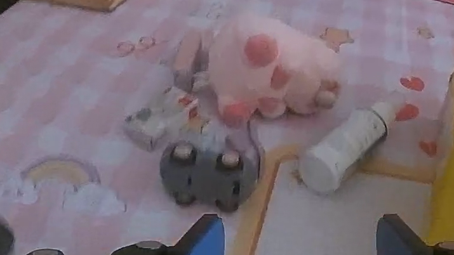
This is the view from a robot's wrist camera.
If the robot grabbed at the view's centre and missed the white bottle at (x=326, y=165), on which side of the white bottle at (x=326, y=165) did that attempt land, left or right?
Answer:
Left.
In photo terms, if a rope tied to the white bottle at (x=326, y=165) is pulled leftwards, does the white bottle at (x=326, y=165) move away from the centre or toward the centre?
Answer:
Toward the centre.
